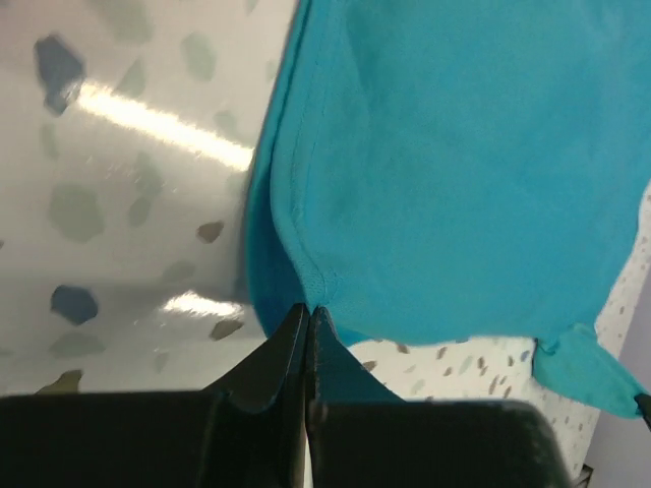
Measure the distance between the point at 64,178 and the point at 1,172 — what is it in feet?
0.05

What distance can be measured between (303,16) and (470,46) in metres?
0.11

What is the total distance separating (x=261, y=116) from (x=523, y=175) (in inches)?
8.55

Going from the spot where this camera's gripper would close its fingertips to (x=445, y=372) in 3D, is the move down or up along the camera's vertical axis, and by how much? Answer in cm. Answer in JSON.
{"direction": "down", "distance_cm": 7.2}

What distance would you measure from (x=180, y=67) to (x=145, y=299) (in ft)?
0.28

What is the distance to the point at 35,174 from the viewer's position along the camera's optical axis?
0.393ft

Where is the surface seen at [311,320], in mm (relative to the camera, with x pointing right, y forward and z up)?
(-6, 123, -23)

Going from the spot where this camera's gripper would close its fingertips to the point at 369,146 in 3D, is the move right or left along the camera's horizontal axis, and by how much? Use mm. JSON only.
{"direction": "right", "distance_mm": 27}

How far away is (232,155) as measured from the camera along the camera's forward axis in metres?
0.16

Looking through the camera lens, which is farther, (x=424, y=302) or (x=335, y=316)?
(x=424, y=302)

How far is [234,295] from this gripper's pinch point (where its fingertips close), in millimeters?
43

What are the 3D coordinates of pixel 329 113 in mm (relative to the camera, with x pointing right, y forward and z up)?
(-1, 182, 61)

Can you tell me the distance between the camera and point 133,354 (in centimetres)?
15.1

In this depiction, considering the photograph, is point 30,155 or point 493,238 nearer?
point 30,155

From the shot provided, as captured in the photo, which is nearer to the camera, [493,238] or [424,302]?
[424,302]

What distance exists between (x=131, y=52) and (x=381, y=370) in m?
0.21

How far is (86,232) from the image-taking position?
5.19 inches

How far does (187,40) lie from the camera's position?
0.453 ft

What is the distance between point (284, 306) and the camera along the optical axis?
18.2cm

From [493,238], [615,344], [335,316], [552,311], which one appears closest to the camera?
[335,316]

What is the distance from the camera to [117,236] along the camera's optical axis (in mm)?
138

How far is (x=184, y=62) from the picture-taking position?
139 millimetres

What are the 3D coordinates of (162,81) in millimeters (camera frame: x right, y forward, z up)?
(-59, 136, 57)

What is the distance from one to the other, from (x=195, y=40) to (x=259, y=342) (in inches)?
5.06

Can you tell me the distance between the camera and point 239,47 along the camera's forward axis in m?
0.15

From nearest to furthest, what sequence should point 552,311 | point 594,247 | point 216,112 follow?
point 216,112 < point 552,311 < point 594,247

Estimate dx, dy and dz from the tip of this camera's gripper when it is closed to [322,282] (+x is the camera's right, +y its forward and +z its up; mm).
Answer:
(4, 44, 8)
